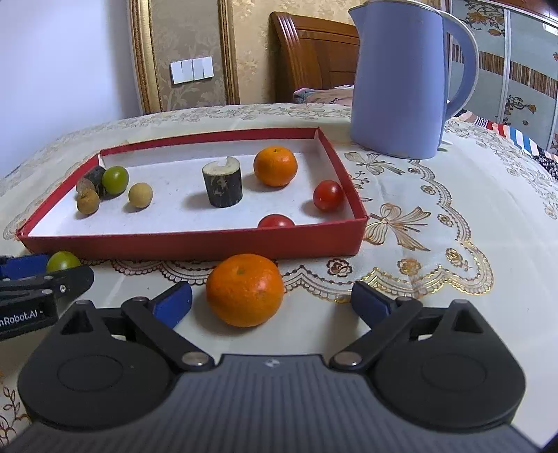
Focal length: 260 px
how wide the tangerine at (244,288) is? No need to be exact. 4 cm
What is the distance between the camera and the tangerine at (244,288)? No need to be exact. 13 cm
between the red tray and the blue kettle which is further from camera The blue kettle
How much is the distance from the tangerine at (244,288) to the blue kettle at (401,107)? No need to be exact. 31 cm
